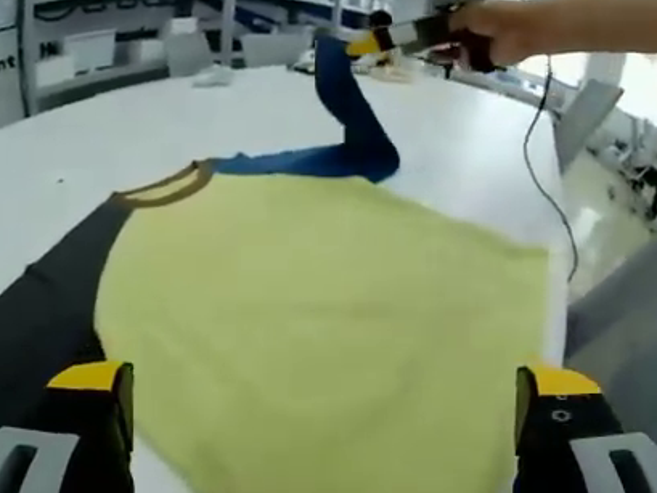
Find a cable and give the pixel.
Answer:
(543, 196)

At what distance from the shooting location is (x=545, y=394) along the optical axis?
8.2 cm

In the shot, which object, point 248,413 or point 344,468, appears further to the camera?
point 248,413

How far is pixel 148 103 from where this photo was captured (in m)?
0.71

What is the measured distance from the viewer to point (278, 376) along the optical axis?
0.20m

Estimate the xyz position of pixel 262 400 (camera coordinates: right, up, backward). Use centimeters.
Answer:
(-3.8, -9.2, -18.5)

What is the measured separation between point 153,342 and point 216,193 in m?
0.21

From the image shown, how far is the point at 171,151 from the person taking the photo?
461 millimetres

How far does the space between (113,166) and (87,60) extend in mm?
2003

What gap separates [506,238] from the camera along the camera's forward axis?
0.36 meters

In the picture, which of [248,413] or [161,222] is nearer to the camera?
[248,413]

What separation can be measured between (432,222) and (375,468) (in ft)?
0.89

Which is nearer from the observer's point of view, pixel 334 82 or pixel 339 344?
pixel 339 344

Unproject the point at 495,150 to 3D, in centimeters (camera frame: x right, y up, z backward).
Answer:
(35.8, 19.9, -64.6)

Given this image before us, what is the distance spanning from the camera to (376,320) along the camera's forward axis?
247mm

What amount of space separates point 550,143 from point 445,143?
458mm

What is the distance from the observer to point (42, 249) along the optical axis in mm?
250

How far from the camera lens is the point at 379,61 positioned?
4.822 ft
